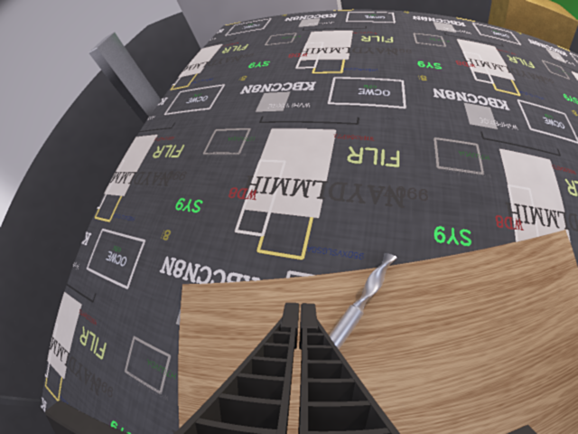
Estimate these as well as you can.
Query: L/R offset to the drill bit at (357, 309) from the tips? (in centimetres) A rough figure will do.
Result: Best guess: 4 cm to the right.
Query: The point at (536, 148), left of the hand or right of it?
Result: Right for the point at (536, 148).
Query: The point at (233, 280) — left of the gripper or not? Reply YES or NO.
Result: YES
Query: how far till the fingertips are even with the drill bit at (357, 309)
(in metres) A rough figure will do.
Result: It's 0.05 m.
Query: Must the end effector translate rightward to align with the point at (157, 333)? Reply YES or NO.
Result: NO
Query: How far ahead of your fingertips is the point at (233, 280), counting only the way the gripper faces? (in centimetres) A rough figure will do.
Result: 9 cm along the approach axis.
